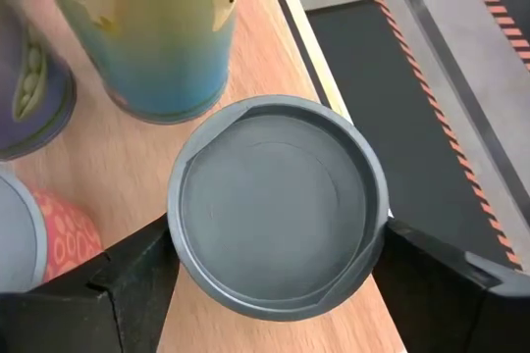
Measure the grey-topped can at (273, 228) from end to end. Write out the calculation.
Actual span ≈ 6.7 cm
Endpoints: (261, 319), (293, 96)
Apparent span = √((293 - 261)² + (319 - 96)²) = 225 px
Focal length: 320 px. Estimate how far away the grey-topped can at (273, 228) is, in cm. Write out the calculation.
Distance from the camera = focal length · actual span / apparent span = 320 · 6.7 / 225 = 9.5 cm
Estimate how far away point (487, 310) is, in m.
0.06
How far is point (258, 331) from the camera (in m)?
0.15
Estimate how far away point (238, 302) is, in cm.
9.1
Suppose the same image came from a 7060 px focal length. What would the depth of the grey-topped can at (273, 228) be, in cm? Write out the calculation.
Distance from the camera = focal length · actual span / apparent span = 7060 · 6.7 / 225 = 210.2 cm
